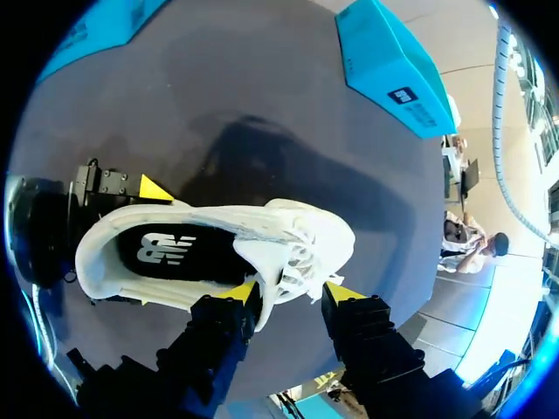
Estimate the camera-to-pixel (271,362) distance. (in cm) 24
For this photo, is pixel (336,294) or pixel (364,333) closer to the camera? pixel (364,333)
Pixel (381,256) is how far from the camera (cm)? 36
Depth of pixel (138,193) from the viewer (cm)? 15
